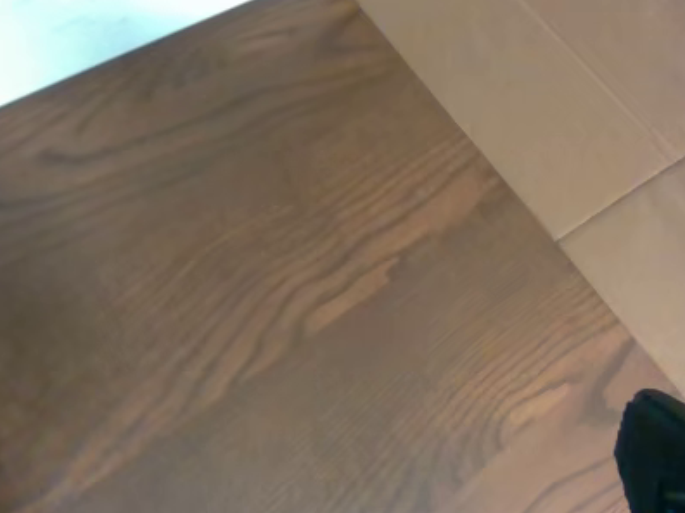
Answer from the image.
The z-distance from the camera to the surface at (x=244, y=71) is 593 millimetres.
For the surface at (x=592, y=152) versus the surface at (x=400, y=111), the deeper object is the surface at (x=400, y=111).
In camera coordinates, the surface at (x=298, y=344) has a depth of 509 millimetres.
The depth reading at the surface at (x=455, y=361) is 534 millimetres.
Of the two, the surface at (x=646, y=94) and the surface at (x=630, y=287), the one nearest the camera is the surface at (x=646, y=94).
